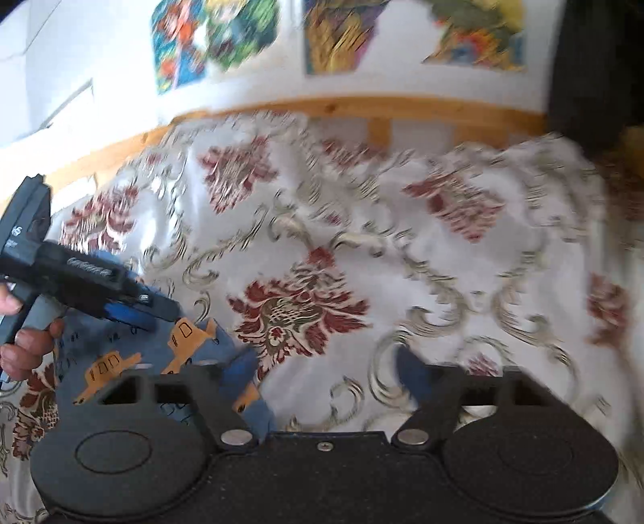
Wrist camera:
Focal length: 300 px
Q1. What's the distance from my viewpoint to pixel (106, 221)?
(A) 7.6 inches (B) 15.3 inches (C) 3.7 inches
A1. (B)

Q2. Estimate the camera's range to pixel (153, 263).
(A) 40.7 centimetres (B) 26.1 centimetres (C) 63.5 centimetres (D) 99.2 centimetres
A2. (A)

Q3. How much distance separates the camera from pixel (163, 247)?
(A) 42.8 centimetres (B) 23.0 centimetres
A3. (A)

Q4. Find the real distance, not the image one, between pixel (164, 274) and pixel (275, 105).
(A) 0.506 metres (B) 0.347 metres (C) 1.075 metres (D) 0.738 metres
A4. (A)

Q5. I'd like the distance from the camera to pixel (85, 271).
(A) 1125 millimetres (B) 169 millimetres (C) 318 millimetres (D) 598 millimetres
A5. (B)

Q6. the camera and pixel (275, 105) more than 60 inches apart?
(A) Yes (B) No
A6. (B)

